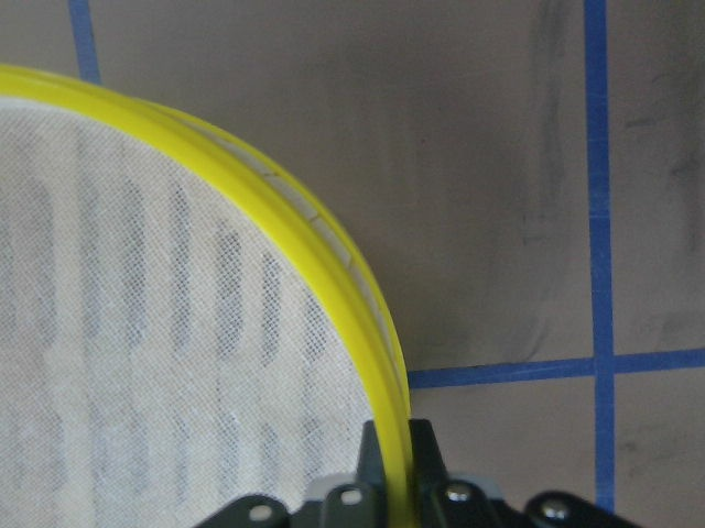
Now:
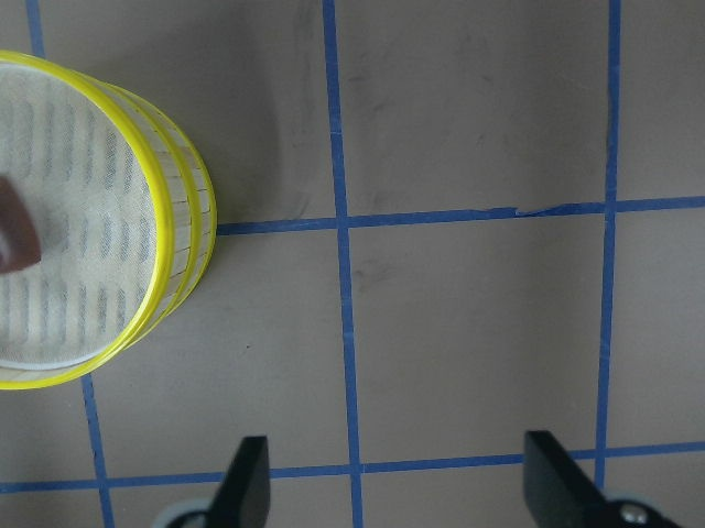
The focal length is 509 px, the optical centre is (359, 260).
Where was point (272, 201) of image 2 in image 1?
[484, 334]
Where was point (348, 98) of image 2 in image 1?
[625, 156]
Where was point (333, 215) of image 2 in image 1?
[588, 353]
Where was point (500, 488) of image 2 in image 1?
out of view
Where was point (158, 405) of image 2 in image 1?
out of view
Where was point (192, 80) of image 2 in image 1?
[351, 139]
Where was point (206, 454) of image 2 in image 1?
out of view
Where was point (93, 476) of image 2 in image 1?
out of view
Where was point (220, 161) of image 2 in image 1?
[397, 270]
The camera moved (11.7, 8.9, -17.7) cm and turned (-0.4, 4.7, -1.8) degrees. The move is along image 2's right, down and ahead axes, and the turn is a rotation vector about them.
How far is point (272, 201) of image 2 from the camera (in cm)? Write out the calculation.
Match in image 1: (484, 334)
Lens distortion: small
Corrected for the turn = (484, 334) rotated by (0.4, -4.7, 1.8) degrees = (438, 332)
Parallax in x = 438 - 272 = 166 px
Pixels from centre = 438 - 359 = 79 px
Depth = (focal length * move right - pixels from centre * move ahead) / parallax = (509 * 11.7 - 79 * (-17.7)) / 166 = (5955.3 - (-1398.3)) / 166 = 7353.6 / 166 = 44.3 cm
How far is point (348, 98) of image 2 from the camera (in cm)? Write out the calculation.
Match in image 1: (625, 156)
Lens distortion: small
Corrected for the turn = (625, 156) rotated by (0.4, -4.7, 1.8) degrees = (577, 164)
Parallax in x = 577 - 348 = 229 px
Pixels from centre = 577 - 359 = 218 px
Depth = (focal length * move right - pixels from centre * move ahead) / parallax = (509 * 11.7 - 218 * (-17.7)) / 229 = (5955.3 - (-3858.6)) / 229 = 9813.9 / 229 = 42.9 cm
